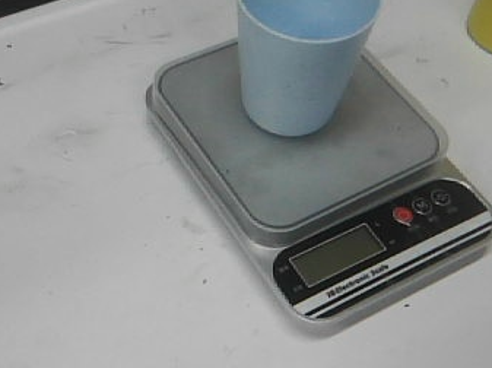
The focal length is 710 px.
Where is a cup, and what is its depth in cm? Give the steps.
Pixel: (308, 2)
Endpoints: (238, 41), (364, 41)
Size in the image = 364 - 238 = 126 px
Physical size: about 6.6 cm
Distance from the camera = focal length * physical size / size in the image = 710 * 6.6 / 126 = 37.2 cm
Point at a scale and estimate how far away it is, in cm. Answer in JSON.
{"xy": [354, 213], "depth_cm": 42.0}
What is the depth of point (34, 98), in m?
0.485
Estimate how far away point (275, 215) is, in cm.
40.0
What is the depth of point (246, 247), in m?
0.407
